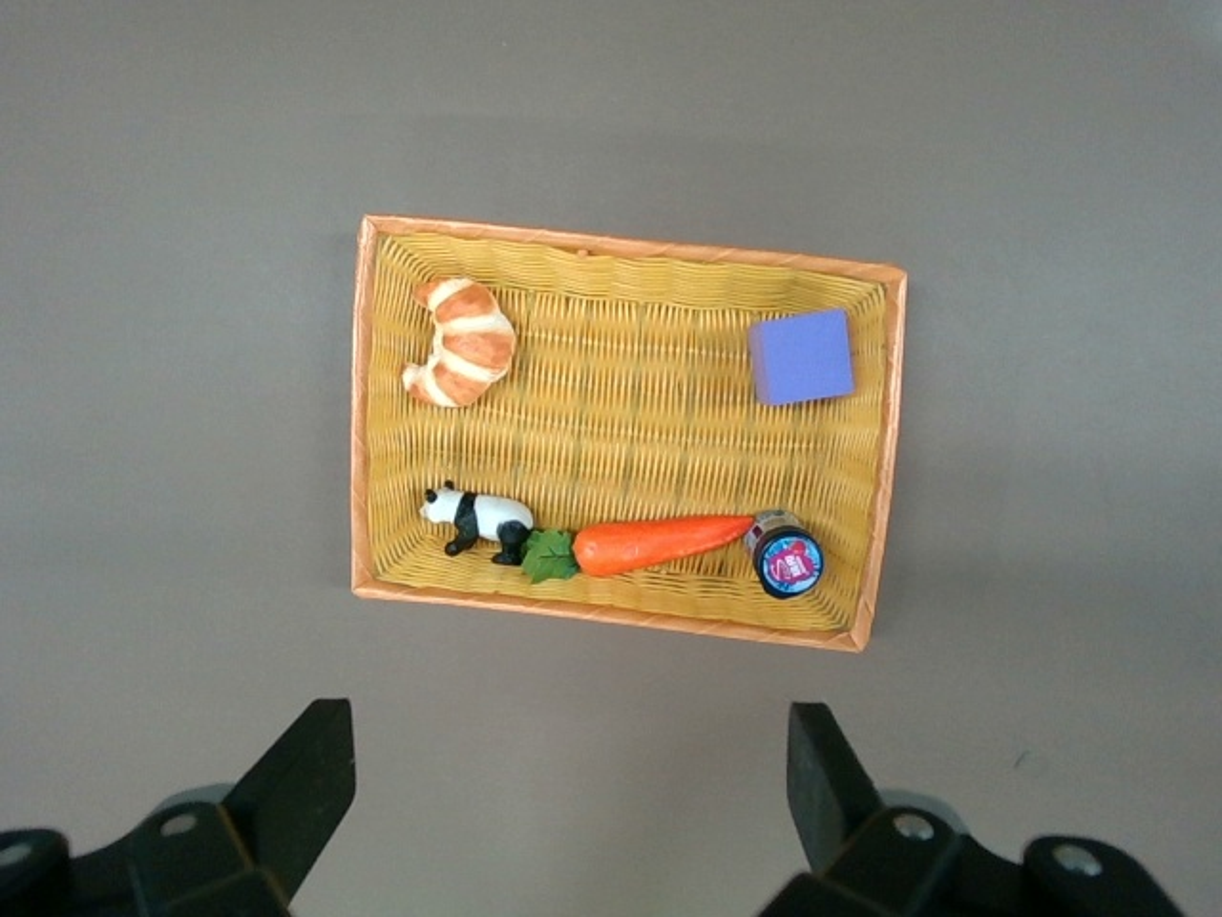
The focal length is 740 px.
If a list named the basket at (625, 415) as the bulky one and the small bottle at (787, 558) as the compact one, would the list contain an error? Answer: No
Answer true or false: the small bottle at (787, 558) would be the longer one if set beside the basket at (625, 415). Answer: False
